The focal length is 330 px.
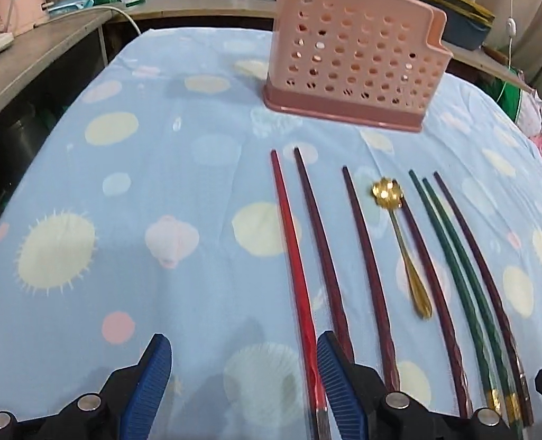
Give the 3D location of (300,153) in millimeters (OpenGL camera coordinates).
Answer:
(26, 57, -275)

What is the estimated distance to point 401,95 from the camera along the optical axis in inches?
12.02

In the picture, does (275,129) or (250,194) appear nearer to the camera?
(250,194)

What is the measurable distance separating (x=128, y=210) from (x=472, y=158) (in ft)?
1.183

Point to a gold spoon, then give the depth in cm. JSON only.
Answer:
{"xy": [403, 247], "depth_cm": 22.4}

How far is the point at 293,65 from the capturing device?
0.285 meters

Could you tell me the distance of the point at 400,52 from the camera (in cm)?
26.8

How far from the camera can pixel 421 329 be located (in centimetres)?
18.3

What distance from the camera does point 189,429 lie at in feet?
0.428

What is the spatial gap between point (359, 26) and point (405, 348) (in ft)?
0.850

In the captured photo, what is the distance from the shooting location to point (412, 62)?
27.5 cm

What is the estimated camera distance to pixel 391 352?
16.9 cm

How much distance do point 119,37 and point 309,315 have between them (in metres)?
0.786

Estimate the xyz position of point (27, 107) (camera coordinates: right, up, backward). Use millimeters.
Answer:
(-436, 222, -447)

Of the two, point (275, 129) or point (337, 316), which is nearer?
point (337, 316)

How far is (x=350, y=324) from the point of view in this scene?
18.0 cm

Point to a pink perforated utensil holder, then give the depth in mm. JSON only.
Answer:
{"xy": [352, 62], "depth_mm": 275}

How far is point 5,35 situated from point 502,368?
2.577 ft

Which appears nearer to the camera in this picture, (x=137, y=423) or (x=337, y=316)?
(x=137, y=423)
